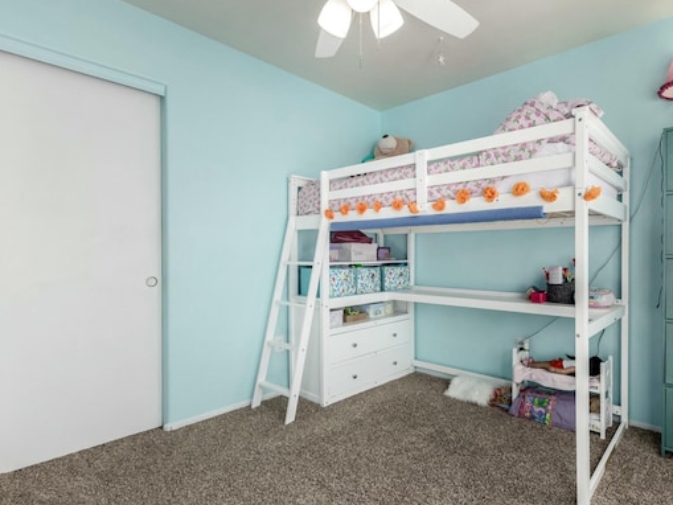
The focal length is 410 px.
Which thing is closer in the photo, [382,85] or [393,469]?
[393,469]

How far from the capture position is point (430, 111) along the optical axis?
11.6ft

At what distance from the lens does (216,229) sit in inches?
109

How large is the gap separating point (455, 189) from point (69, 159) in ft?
6.75

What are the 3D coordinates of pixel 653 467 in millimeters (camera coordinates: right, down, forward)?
(1585, 1073, 1901)

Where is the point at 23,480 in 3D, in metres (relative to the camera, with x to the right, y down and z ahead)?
(-1.48, 1.09, 2.03)

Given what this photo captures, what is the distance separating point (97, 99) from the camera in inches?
93.7

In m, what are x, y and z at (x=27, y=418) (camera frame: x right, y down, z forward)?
(-1.56, 0.84, 2.18)

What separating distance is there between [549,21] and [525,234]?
1356mm

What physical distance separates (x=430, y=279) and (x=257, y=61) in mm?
2176

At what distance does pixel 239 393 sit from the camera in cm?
291

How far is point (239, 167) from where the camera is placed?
2.89 m

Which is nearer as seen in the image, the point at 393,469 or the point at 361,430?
the point at 393,469

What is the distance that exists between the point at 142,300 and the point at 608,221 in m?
2.90

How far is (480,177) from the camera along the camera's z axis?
2.03m

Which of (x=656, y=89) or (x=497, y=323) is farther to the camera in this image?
(x=497, y=323)

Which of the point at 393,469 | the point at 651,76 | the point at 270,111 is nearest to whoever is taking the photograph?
the point at 393,469

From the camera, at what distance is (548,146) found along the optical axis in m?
1.82

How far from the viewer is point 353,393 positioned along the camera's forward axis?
9.93ft

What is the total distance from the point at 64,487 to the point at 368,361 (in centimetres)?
194

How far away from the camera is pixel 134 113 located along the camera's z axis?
2.52 meters

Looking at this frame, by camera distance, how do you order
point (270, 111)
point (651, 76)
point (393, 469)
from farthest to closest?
point (270, 111)
point (651, 76)
point (393, 469)

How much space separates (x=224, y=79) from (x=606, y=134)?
2.31 metres
